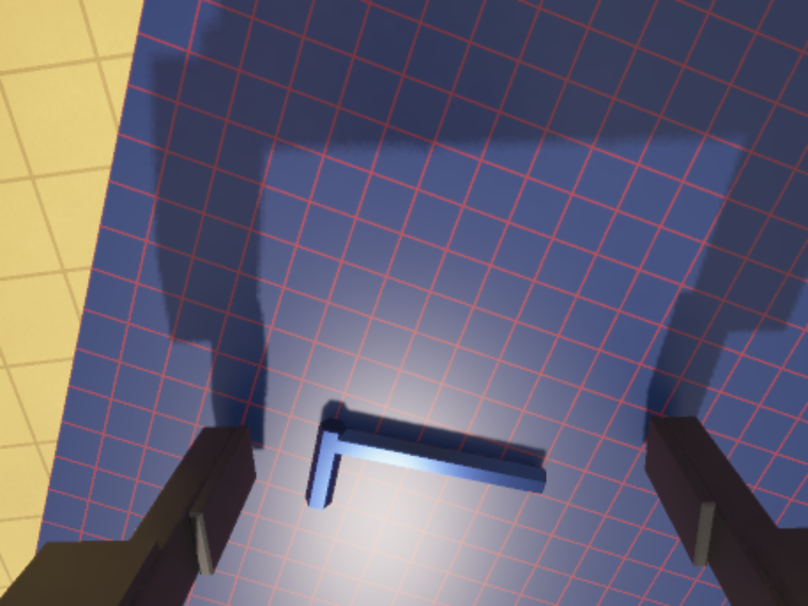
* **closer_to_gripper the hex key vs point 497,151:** hex key
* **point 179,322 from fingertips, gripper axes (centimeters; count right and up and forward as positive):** (-5.9, +2.8, +0.5)
